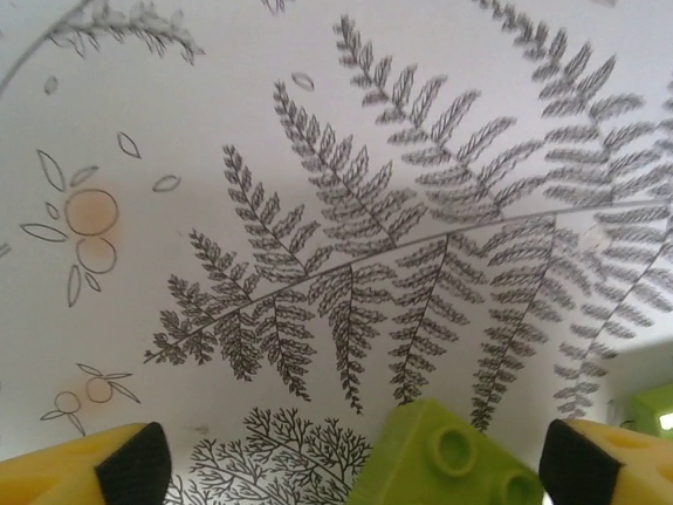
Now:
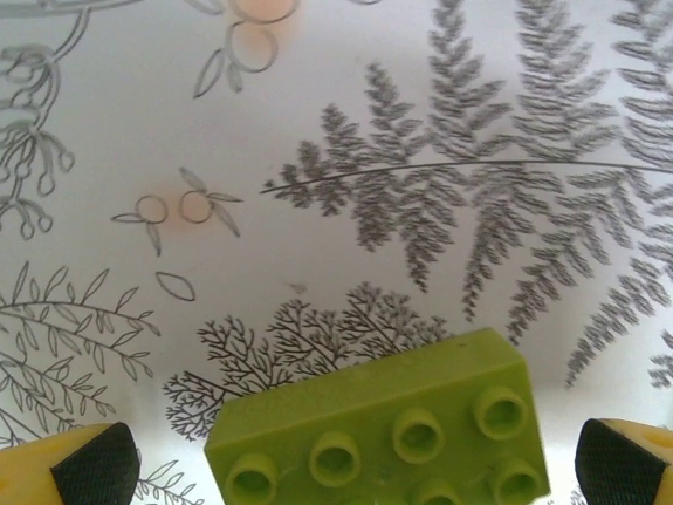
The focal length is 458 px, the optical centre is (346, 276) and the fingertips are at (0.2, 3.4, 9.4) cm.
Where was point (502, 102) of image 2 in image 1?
[309, 222]
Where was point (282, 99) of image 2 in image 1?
[133, 284]
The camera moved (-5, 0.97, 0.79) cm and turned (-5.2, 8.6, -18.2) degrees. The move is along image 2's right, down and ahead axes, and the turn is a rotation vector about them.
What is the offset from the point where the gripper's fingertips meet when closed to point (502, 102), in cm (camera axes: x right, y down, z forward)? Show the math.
Same point in image 1: (309, 222)
Lens distortion: small
Without the rotation = (309, 222) rotated by (5.2, -8.6, 18.2) degrees = (265, 158)
Disparity in x = 265 − 502 = -237 px
Pixels from centre = 265 − 346 = -81 px
Depth = (focal length × move right − pixels from centre × move ahead) / disparity = (458 × (-5) − (-81) × 0.79) / (-237) = (-2290 − (-63.99)) / (-237) = -2226.01 / (-237) = 9.4 cm
Right of the camera = (x − centre x) × depth / focal length = (502 − 346) × 9.4 / 458 = 3.2 cm
Down from the camera = (y − centre y) × depth / focal length = (102 − 276) × 9.4 / 458 = -3.6 cm
From the fingertips = (right, down, depth) − fingertips = (3.2, -3.6, 9.4) − (0.2, 3.4, 9.4) = (3.0, -7.0, 0.0) cm
If I closed now, would that point be between the fingertips? no
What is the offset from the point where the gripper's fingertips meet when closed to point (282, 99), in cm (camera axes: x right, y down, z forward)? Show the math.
Same point in image 1: (133, 284)
Lens distortion: small
Without the rotation = (133, 284) rotated by (5.2, -8.6, 18.2) degrees = (57, 157)
Disparity in x = 57 − 282 = -225 px
Pixels from centre = 57 − 346 = -289 px
Depth = (focal length × move right − pixels from centre × move ahead) / disparity = (458 × (-5) − (-289) × 0.79) / (-225) = (-2290 − (-228.31)) / (-225) = -2061.69 / (-225) = 9.2 cm
Right of the camera = (x − centre x) × depth / focal length = (282 − 346) × 9.2 / 458 = -1.3 cm
Down from the camera = (y − centre y) × depth / focal length = (99 − 276) × 9.2 / 458 = -3.6 cm
From the fingertips = (right, down, depth) − fingertips = (-1.3, -3.6, 9.2) − (0.2, 3.4, 9.4) = (-1.5, -7.0, -0.2) cm
If I closed now, would that point be between the fingertips? no
